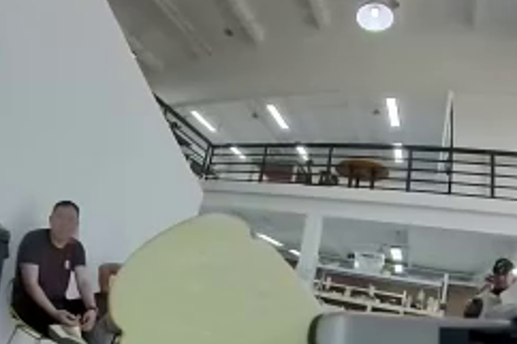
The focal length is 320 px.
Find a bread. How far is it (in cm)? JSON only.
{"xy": [206, 302], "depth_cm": 17.4}
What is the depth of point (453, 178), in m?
4.856
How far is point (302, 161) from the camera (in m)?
6.401
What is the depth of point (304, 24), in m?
6.354
